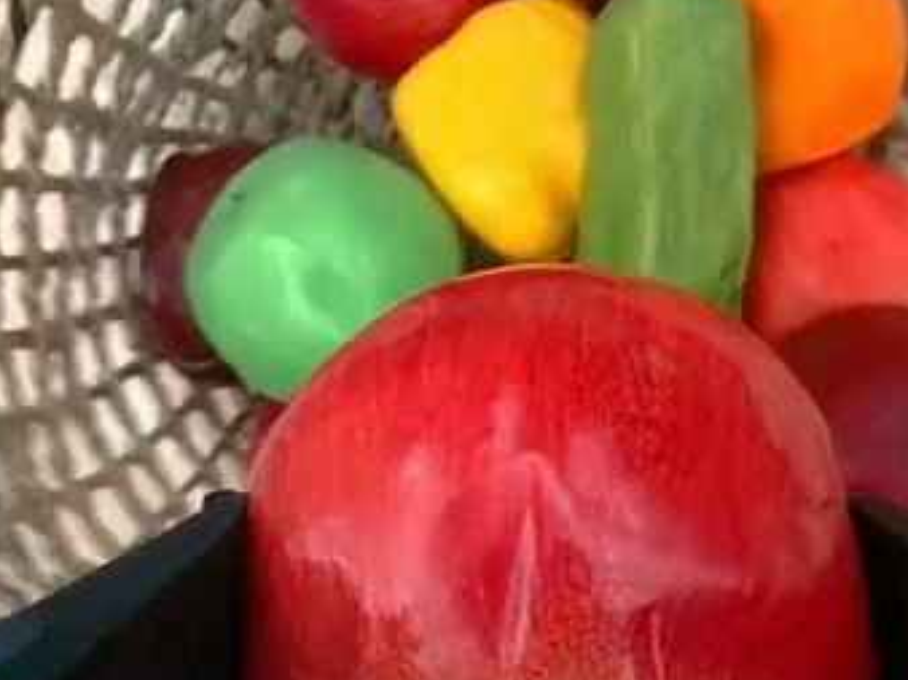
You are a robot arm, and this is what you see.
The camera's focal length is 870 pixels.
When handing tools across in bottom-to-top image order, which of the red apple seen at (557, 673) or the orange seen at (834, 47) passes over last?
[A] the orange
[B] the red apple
[A] the orange
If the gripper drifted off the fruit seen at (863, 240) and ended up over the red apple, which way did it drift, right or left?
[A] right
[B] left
[B] left
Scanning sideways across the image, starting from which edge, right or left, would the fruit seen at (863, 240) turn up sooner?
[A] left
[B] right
[B] right
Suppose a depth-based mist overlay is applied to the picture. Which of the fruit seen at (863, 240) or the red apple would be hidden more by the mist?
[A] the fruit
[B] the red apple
[A] the fruit
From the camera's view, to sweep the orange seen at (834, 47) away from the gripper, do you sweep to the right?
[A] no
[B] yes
[B] yes
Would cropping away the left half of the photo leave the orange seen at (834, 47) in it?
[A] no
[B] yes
[B] yes
